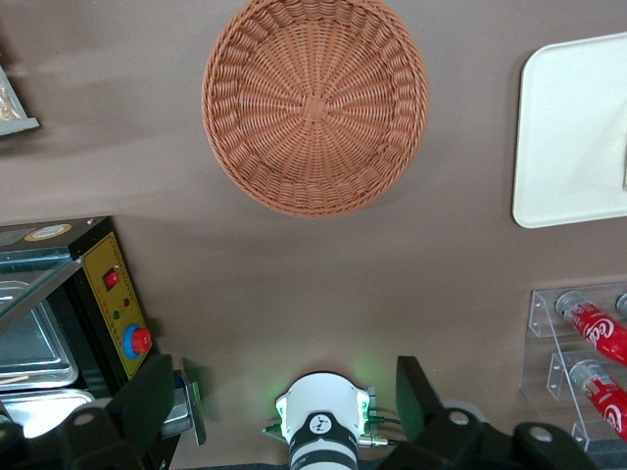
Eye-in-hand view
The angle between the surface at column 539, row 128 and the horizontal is 0 degrees.
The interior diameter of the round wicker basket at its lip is 0.277 metres.
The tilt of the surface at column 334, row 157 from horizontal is 3 degrees.
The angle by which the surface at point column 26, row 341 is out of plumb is 89 degrees.
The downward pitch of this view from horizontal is 66 degrees.
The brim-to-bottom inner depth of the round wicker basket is 0.049 metres.
